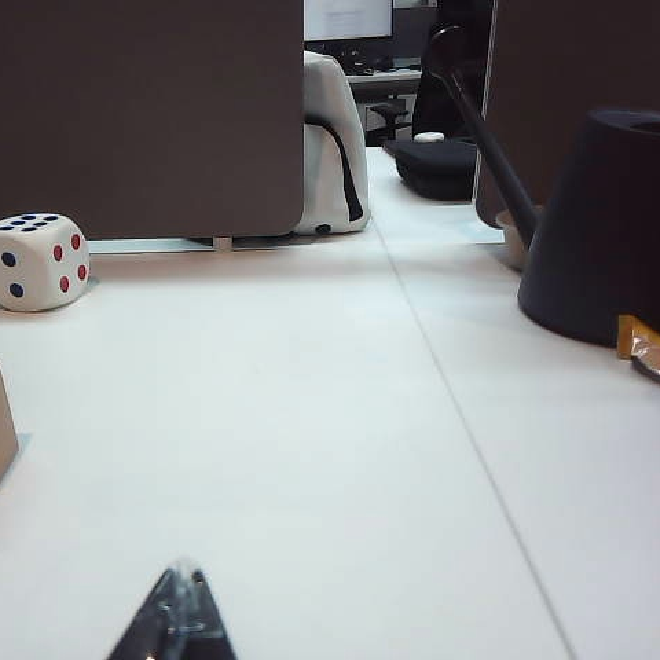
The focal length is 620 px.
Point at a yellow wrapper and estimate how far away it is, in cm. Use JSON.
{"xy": [646, 351], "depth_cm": 46.8}
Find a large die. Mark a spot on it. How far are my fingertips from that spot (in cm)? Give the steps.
Where the fingertips would meet: at (183, 571), depth ≈ 9.6 cm
Large die: at (35, 260), depth ≈ 60.3 cm
Forward = object depth - fingertip depth = 60.3 - 9.6 = 50.7 cm
Right of the fingertips ≈ -19.0 cm
Down from the fingertips ≈ -10.2 cm
Distance = √(forward² + right² + down²) = √(50.7² + (-19.0)² + (-10.2)²) = 55.1 cm
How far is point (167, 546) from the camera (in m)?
0.331
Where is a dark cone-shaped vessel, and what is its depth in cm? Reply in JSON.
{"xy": [605, 222], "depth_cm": 49.1}
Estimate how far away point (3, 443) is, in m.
0.395
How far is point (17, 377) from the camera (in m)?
0.511
